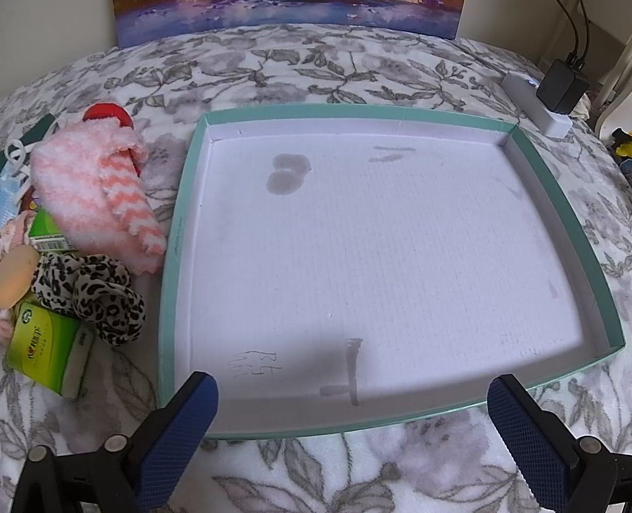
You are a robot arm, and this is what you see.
estimated depth of point (448, 132): 27.3 cm
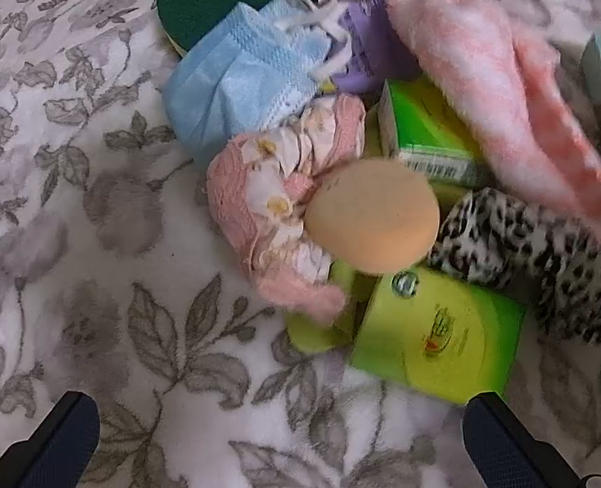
estimated depth of point (498, 329): 15.7 cm
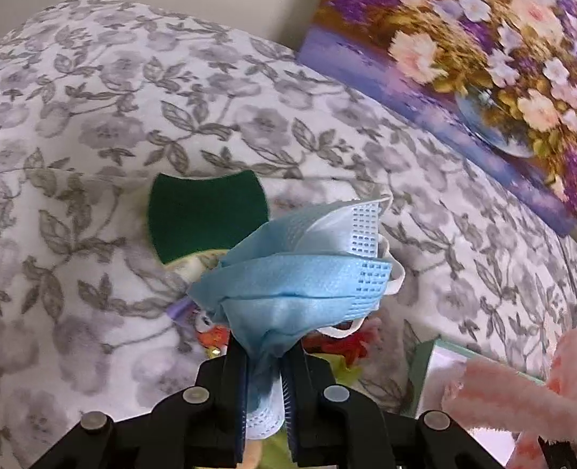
estimated depth of point (226, 133): 34.8 cm
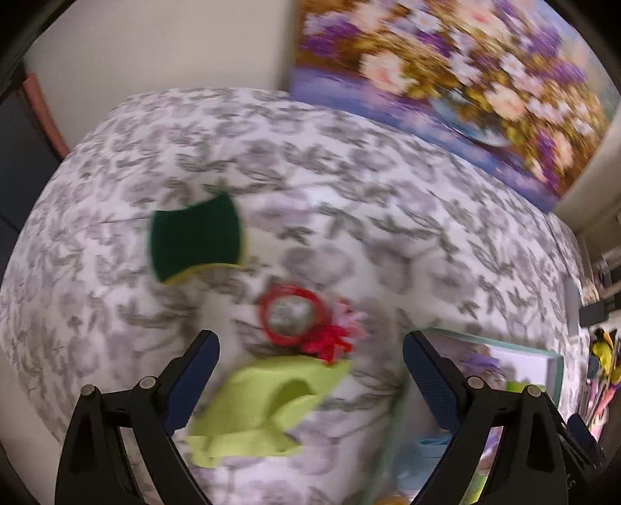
estimated depth of point (434, 212): 27.0 cm
